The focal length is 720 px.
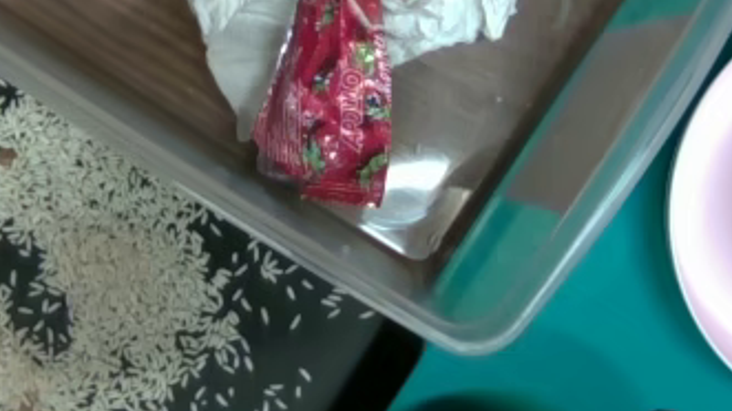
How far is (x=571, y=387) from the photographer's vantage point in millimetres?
338

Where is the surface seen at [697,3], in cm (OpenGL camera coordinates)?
(10.6, 6.5, -24.1)

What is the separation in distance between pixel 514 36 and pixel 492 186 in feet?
0.222

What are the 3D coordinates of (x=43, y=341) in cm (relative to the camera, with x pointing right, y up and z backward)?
(-14.5, -6.1, -30.9)

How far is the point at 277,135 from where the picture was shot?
275 millimetres

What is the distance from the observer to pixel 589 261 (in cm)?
33.5

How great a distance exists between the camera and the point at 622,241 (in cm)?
33.6

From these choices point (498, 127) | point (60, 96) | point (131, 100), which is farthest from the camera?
point (498, 127)

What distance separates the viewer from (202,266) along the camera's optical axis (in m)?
0.315

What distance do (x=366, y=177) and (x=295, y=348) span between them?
0.093 metres

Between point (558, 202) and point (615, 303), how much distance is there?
0.361 feet

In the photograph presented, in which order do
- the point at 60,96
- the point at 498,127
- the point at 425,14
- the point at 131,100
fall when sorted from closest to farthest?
the point at 60,96 → the point at 425,14 → the point at 131,100 → the point at 498,127

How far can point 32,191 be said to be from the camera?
0.994 feet

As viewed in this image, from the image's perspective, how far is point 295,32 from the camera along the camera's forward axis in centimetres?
26.5

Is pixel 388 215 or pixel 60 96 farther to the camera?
pixel 388 215

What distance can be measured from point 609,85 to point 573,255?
0.250ft

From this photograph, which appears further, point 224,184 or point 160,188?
point 160,188

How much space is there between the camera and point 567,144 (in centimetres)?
27.9

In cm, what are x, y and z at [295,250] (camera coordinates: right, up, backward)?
(-2.3, -1.4, -22.8)

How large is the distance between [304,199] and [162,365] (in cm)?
9.9

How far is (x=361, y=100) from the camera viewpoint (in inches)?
10.44

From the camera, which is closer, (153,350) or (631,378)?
(153,350)

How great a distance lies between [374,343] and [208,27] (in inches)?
6.15
